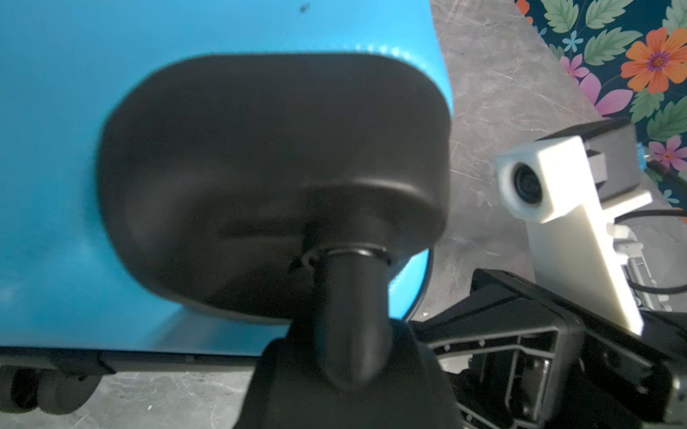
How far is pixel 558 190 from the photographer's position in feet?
0.367

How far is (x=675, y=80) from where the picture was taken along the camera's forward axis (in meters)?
0.392

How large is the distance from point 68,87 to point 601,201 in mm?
184

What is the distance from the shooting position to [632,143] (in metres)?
0.120

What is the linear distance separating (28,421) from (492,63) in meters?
0.715

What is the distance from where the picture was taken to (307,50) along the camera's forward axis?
59mm

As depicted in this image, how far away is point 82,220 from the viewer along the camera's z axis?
0.218 feet

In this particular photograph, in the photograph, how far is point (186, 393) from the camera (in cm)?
27.1

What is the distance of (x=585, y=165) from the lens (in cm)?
11.2

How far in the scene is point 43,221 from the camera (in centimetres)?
6.5

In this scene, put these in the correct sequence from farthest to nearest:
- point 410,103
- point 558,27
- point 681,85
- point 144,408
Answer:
point 558,27
point 681,85
point 144,408
point 410,103

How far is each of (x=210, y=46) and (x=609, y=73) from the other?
0.641m

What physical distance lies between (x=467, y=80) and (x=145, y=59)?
0.499 meters

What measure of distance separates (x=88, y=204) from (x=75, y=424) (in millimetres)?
314

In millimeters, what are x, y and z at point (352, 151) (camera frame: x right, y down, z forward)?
(2, -11, 54)

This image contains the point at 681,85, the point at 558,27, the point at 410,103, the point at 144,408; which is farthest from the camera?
the point at 558,27

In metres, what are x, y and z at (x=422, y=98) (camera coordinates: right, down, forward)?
(0.017, -0.023, 0.058)

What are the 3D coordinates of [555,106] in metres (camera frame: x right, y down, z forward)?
(0.365, -0.173, 0.467)

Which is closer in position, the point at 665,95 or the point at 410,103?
the point at 410,103

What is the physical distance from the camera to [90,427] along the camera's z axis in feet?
0.831

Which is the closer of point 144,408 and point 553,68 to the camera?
point 144,408

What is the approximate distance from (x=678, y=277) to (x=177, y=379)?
2.197 feet

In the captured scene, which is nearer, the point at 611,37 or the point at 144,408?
the point at 144,408
